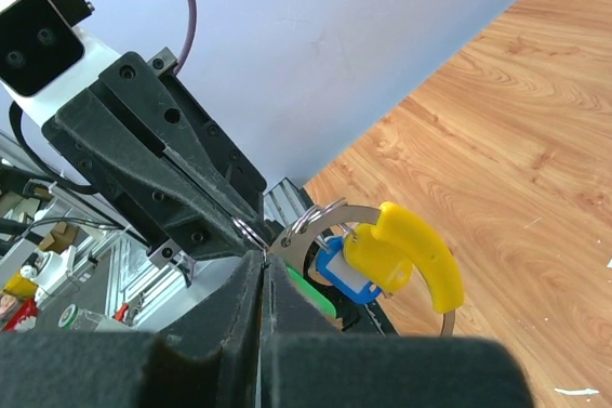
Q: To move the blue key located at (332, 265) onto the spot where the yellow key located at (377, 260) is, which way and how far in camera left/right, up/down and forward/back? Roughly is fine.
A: right: 2 centimeters, then up: 0 centimeters, then back: 0 centimeters
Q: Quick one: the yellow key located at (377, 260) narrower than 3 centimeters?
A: yes
